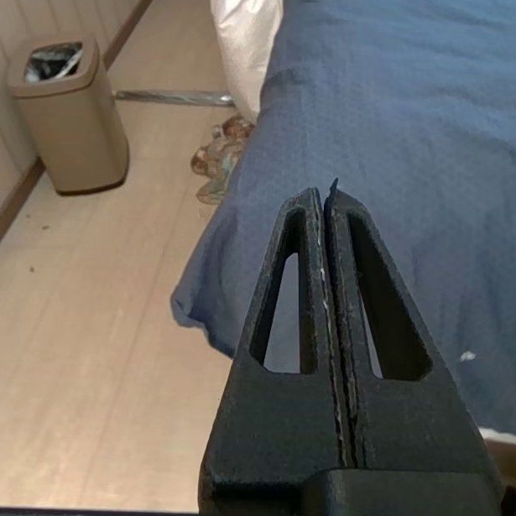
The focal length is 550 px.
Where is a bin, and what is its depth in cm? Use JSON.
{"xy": [65, 104], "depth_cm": 94.1}
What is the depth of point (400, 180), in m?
0.360
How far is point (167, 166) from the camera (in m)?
1.093
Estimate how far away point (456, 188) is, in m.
0.356
